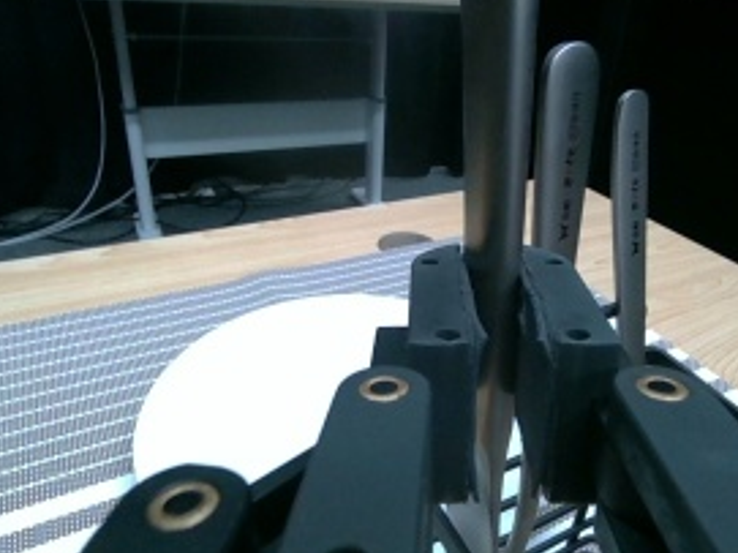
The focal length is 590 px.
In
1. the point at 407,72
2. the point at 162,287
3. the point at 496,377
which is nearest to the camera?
the point at 496,377

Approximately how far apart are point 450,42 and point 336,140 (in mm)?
654

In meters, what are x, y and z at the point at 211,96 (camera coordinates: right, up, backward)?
(-0.493, 0.569, -1.914)

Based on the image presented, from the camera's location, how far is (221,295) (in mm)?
416

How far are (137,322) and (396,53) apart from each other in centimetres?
195.4

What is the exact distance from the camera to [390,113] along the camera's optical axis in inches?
88.21

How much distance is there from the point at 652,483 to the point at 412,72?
228.0 cm

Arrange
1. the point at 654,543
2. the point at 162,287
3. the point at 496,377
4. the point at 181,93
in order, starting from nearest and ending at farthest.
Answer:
the point at 654,543, the point at 496,377, the point at 162,287, the point at 181,93

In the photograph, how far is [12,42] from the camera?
66.32 inches

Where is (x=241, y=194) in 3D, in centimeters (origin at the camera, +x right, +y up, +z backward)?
(-44.3, 28.9, -213.2)

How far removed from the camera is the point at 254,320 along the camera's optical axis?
0.362 m

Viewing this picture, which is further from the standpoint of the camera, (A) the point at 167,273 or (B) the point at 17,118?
(B) the point at 17,118

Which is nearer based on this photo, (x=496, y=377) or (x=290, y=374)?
(x=496, y=377)

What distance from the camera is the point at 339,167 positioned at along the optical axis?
7.512 feet

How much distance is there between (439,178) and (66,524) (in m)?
2.285

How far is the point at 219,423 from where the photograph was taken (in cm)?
30.4

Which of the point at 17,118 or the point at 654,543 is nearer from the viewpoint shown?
the point at 654,543

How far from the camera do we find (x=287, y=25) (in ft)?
6.161

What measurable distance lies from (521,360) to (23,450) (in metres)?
0.283

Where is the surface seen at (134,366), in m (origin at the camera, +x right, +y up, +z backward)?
(-0.131, -0.051, -0.350)

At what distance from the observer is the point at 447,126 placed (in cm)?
237.4

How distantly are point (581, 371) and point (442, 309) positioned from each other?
21 mm

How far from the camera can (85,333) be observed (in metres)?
0.374
